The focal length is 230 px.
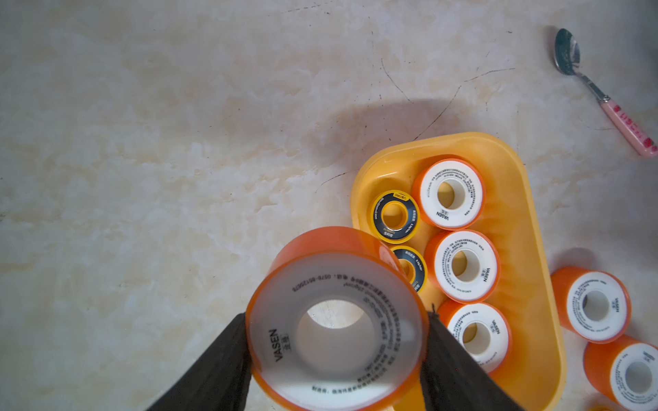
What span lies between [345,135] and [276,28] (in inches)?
5.73

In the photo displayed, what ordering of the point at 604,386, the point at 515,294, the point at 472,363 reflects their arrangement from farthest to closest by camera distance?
the point at 604,386 > the point at 515,294 > the point at 472,363

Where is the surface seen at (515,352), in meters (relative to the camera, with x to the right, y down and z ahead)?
(0.181, 0.142, 0.225)

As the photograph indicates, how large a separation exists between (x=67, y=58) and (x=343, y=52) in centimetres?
32.2

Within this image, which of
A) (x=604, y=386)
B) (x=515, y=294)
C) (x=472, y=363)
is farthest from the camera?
(x=604, y=386)

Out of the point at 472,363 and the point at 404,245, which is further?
the point at 404,245

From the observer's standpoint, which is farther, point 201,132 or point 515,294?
point 201,132

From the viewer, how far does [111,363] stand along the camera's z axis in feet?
0.824

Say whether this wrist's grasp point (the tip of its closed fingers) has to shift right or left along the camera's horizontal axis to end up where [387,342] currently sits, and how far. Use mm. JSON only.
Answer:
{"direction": "right", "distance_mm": 20}

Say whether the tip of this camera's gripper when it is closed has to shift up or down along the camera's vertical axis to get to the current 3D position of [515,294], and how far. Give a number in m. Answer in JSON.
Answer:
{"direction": "down", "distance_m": 0.038}

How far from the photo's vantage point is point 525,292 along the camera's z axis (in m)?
0.214

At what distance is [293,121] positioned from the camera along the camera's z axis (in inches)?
10.52

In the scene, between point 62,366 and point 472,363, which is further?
point 62,366

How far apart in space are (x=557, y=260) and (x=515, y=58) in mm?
228

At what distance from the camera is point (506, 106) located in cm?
27.2

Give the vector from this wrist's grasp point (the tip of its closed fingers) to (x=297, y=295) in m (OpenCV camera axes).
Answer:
(-0.012, -0.020, -0.018)

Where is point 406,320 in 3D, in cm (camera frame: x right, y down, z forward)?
(2.6, 4.0, 8.0)

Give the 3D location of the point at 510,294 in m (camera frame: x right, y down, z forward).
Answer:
(0.179, 0.090, 0.230)

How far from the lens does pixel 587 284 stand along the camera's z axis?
0.248 meters

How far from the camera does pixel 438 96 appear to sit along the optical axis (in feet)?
0.891

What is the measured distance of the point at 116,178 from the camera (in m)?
0.261

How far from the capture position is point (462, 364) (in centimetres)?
6.7

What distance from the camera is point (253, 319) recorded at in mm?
79

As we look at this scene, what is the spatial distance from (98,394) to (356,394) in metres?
0.336

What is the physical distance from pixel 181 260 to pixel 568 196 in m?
0.448

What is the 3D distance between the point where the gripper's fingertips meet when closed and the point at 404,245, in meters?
0.162

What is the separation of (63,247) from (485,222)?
46.6cm
